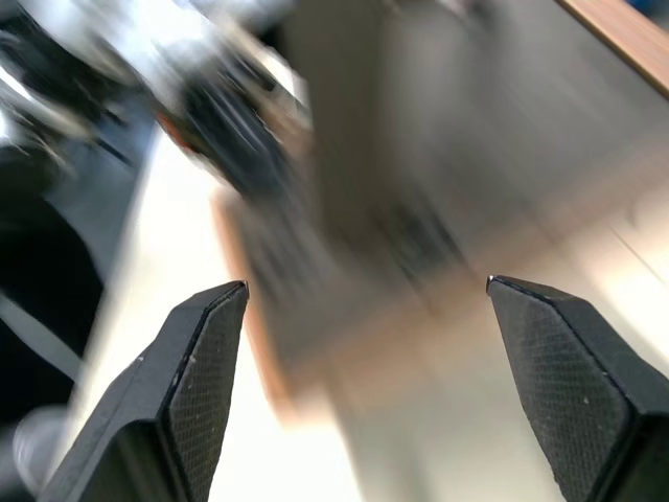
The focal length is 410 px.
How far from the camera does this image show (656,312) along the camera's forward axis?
21.2cm

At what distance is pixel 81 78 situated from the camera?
0.258 m

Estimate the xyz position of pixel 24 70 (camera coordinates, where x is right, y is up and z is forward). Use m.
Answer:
(-0.186, 0.110, 0.249)

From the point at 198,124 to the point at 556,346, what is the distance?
16.1cm

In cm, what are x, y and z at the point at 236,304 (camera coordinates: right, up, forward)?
(-2.1, -1.2, 9.3)

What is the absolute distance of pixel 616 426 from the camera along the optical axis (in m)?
0.060

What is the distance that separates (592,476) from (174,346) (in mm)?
71

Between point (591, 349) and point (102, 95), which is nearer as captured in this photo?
point (591, 349)

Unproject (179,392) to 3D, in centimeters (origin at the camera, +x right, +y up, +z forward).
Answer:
(-2.3, -2.1, 6.2)

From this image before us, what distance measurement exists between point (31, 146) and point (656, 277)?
15.75 inches

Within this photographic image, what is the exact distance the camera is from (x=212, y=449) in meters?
0.076

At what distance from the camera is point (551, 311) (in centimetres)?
7.5

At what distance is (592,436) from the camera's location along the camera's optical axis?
0.066 metres

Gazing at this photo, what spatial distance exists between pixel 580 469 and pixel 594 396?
0.55 inches

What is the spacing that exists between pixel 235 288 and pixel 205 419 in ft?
0.106

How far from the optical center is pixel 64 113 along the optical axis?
272mm

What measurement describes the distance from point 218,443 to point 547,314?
68 millimetres

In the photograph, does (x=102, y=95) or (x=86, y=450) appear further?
(x=102, y=95)

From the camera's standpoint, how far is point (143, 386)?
0.203ft

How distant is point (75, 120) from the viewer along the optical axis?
279 millimetres
